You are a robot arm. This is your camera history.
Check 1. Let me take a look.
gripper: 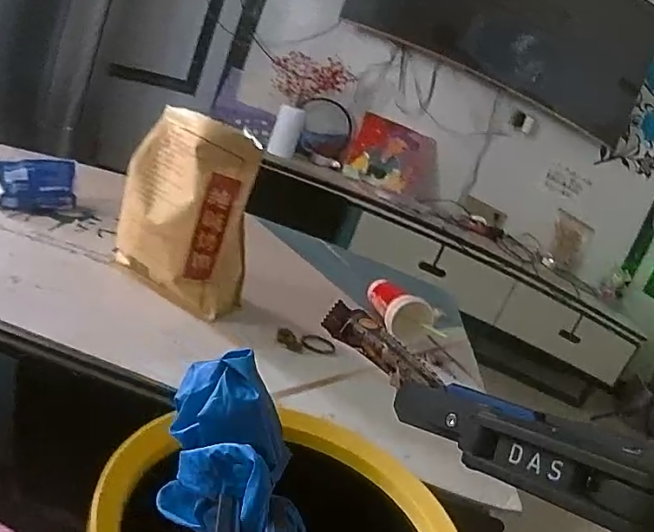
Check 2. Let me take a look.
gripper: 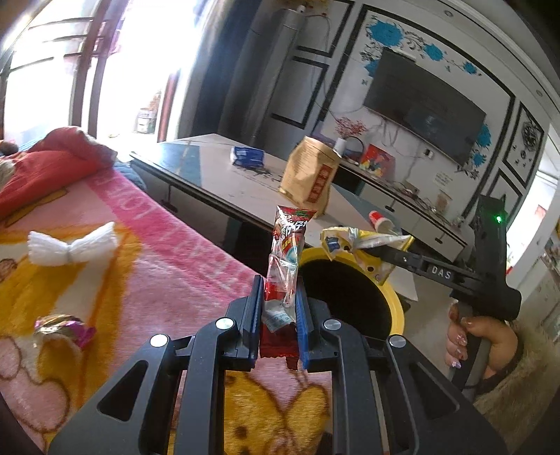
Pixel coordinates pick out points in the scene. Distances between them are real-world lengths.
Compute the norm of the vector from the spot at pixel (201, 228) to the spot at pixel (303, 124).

6.2 ft

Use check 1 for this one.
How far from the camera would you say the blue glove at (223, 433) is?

Close to 0.4 ft.

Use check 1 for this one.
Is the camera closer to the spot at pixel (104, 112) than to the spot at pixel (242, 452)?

No.

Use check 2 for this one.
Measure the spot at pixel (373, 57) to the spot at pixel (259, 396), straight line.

roughly 8.5 ft

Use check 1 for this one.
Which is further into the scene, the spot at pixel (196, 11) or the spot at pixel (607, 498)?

The spot at pixel (196, 11) is the more distant one.

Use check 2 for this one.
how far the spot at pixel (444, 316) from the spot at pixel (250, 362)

About 6.6 ft.

